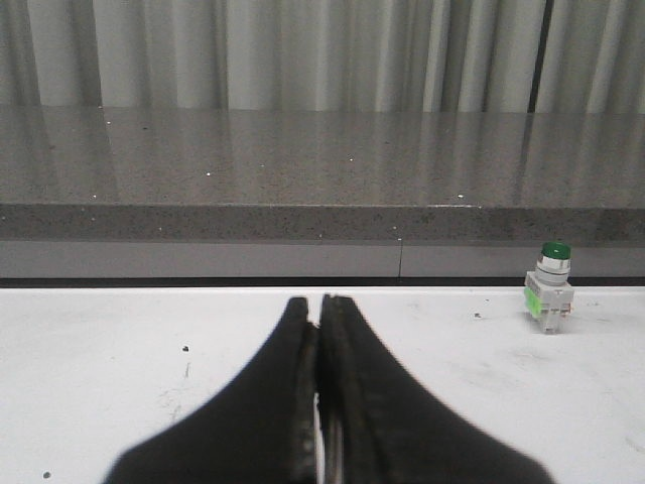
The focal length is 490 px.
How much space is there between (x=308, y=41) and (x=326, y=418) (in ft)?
3.442

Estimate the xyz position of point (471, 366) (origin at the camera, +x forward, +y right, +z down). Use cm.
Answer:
(41.7, 12.4, 12.3)

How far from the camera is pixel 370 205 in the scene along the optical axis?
50.6 cm

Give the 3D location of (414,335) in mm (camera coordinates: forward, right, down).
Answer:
(458, 85, 107)

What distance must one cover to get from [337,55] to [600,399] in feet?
2.843

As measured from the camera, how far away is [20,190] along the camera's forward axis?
53.5cm

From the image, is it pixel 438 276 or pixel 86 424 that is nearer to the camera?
pixel 86 424

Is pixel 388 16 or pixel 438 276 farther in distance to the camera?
pixel 388 16

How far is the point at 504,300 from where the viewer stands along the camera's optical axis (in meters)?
0.518

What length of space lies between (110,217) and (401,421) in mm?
492

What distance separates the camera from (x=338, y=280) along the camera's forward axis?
21.57 inches

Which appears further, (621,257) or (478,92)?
(478,92)

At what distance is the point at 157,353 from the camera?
42.7 cm

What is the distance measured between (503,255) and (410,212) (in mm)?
123

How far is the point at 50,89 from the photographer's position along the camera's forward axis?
1039mm

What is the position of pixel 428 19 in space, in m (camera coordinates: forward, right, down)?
(1.044, 0.221, -0.419)

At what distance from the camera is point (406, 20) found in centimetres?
104.8

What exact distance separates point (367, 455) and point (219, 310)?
1.456ft

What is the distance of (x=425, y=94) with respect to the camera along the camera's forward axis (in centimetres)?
109.0

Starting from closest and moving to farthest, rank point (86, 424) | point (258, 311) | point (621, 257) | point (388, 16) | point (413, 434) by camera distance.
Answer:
point (413, 434), point (86, 424), point (258, 311), point (621, 257), point (388, 16)

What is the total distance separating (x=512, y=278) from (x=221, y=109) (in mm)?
766

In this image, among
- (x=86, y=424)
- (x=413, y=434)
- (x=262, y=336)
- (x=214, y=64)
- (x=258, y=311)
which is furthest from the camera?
(x=214, y=64)

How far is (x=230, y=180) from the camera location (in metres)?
0.580
